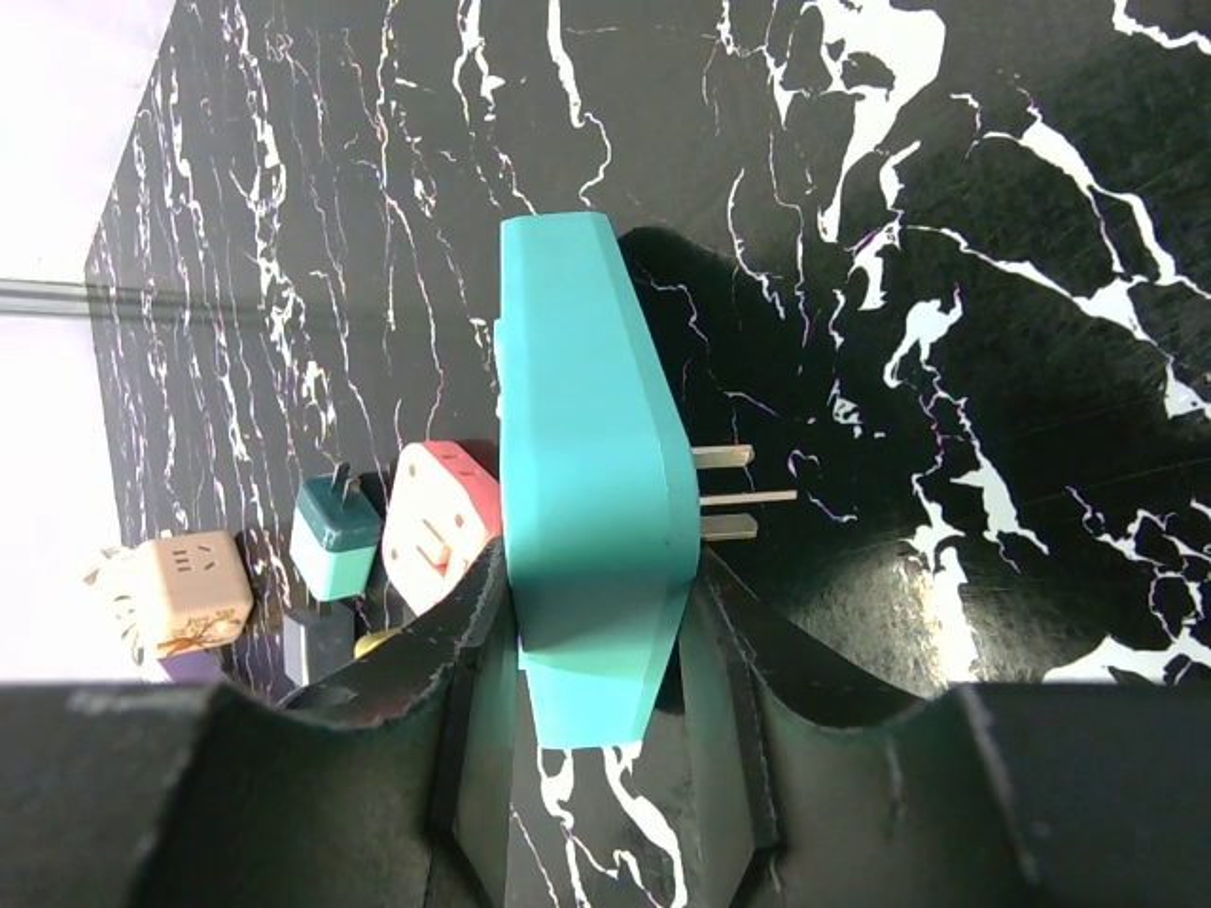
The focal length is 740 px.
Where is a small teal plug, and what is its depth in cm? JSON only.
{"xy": [337, 524], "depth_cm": 32.7}
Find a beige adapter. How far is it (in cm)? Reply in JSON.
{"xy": [178, 594], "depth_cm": 45.2}
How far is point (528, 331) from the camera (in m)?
0.147
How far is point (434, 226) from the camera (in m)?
0.295
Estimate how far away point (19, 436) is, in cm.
76.4
